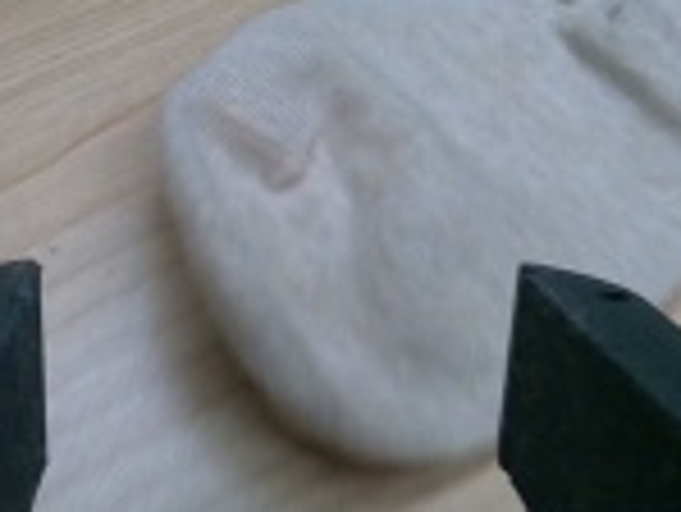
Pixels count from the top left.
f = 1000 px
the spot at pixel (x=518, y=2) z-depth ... 20.0cm
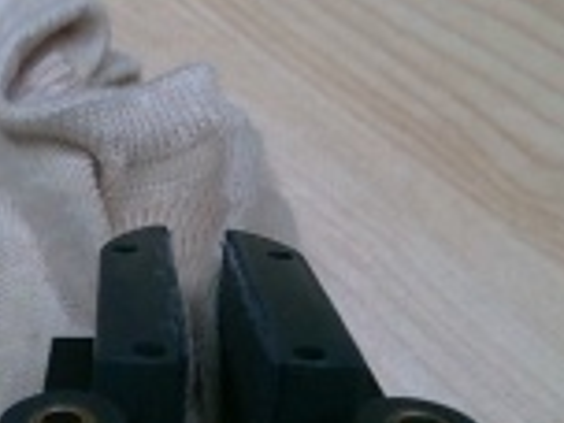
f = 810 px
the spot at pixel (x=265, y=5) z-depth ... 18.4cm
